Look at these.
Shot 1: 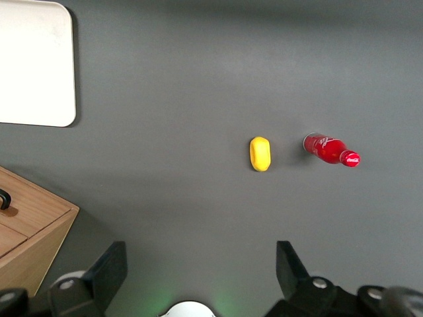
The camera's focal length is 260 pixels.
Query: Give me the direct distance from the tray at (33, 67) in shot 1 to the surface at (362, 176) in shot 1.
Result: 82.2 centimeters
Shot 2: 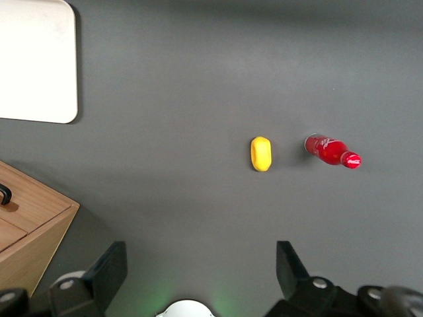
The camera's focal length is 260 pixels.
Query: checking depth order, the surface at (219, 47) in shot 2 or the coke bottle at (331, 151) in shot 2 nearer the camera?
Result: the coke bottle at (331, 151) in shot 2
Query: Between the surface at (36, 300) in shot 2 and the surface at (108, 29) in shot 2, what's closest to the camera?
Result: the surface at (36, 300) in shot 2
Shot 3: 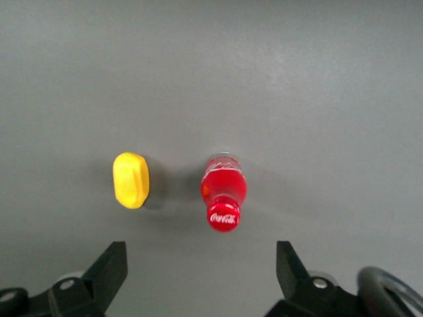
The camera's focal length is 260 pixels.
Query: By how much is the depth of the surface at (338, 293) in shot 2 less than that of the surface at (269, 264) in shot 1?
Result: 58.9 centimeters
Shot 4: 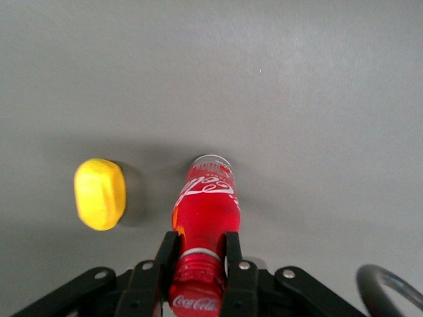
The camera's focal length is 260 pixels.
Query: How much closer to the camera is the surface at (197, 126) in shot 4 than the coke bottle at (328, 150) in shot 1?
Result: 21.3 centimeters
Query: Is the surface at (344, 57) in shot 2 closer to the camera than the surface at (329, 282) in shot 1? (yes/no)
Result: no
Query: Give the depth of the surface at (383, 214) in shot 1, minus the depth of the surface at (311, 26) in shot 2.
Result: 10.3 centimeters
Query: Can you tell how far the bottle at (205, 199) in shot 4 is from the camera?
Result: 15.9 centimeters
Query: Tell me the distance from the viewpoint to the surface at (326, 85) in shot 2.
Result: 58.5 centimeters
